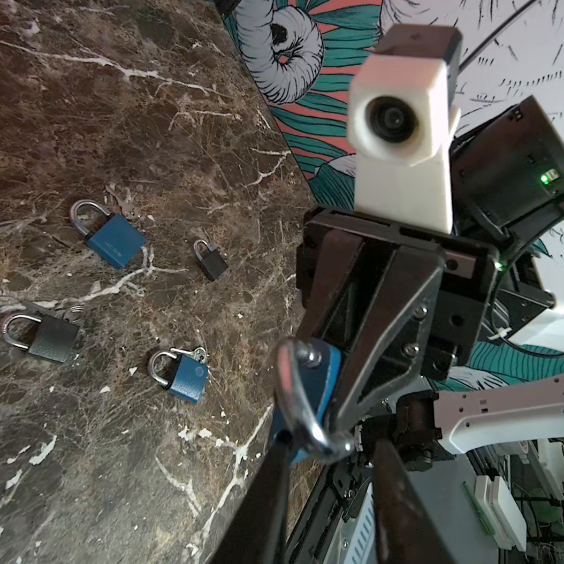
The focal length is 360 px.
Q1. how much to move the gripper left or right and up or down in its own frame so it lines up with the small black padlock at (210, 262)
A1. left by 0.142 meters, down by 0.125 meters

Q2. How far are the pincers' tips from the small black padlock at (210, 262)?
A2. about 0.393 meters

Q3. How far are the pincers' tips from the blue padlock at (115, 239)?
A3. about 0.349 meters

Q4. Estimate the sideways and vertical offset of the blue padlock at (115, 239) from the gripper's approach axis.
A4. left by 0.209 meters, down by 0.063 meters

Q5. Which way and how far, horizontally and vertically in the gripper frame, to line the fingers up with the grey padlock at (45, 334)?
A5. left by 0.228 meters, down by 0.101 meters

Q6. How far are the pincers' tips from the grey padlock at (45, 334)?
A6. about 0.307 meters

